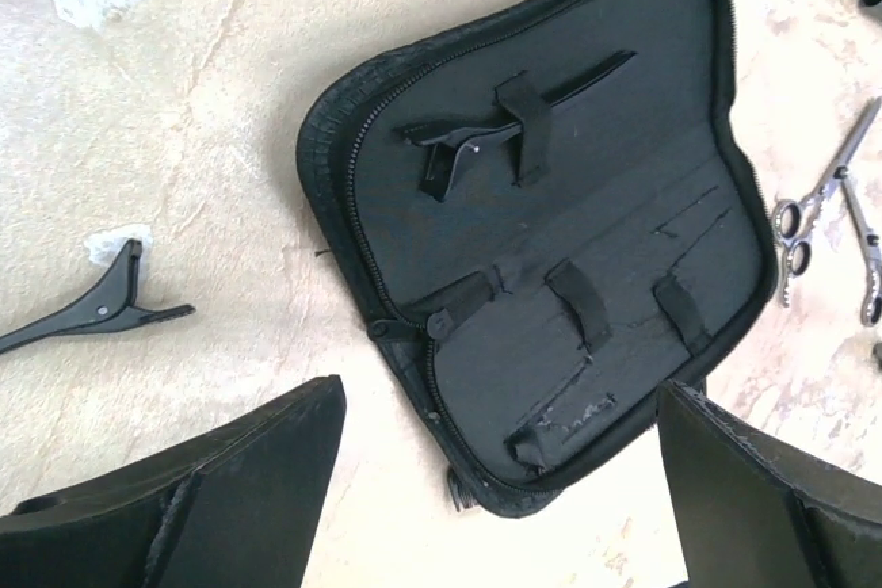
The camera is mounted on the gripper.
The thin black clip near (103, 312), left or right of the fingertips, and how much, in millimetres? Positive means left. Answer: 109
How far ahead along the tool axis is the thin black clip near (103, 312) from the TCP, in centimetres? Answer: 2.1
